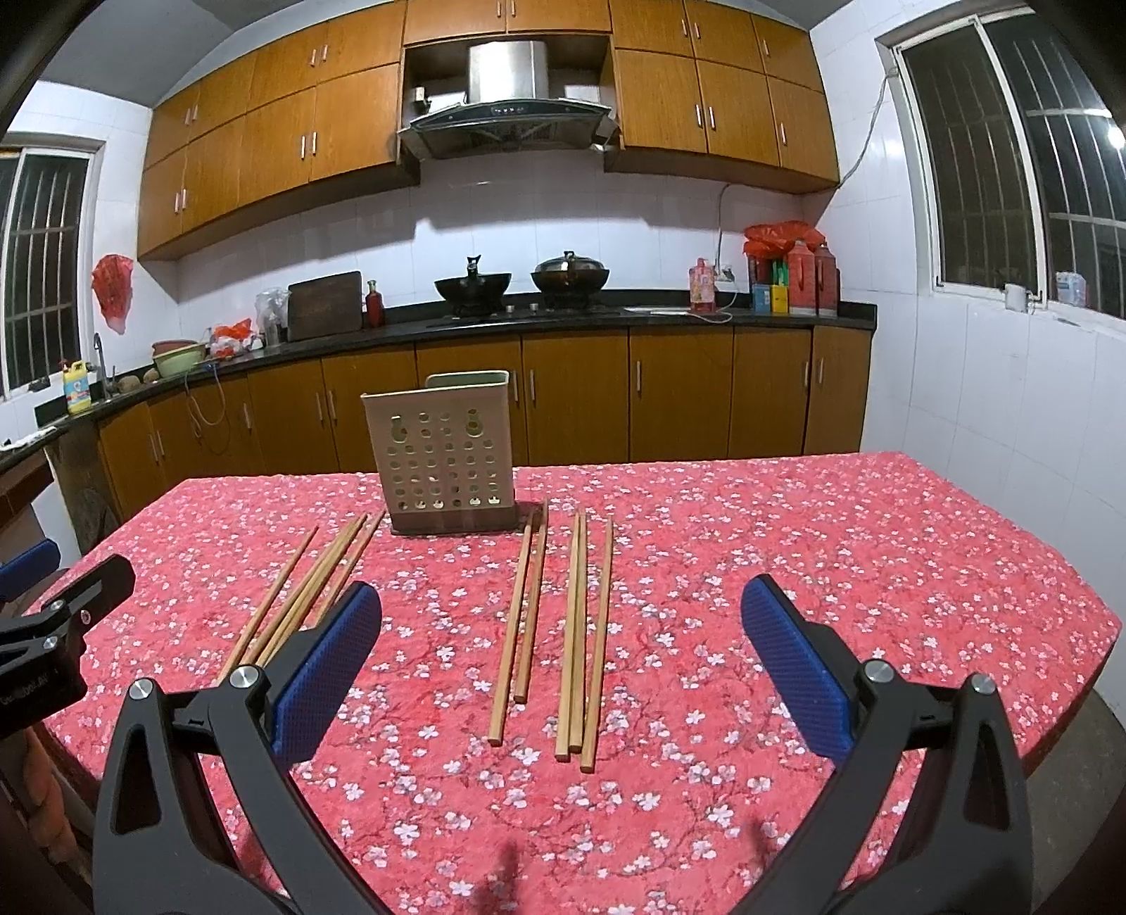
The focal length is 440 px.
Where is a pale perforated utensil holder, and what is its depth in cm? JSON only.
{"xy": [440, 440], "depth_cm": 37.3}
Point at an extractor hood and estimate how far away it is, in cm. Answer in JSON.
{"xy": [510, 109], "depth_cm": 125.0}
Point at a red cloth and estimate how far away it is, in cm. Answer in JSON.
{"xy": [705, 776], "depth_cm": 16.5}
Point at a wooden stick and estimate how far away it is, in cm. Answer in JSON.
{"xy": [607, 557], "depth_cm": 35.8}
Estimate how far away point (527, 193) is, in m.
1.76
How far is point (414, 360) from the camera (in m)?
1.44
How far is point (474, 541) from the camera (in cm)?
39.4
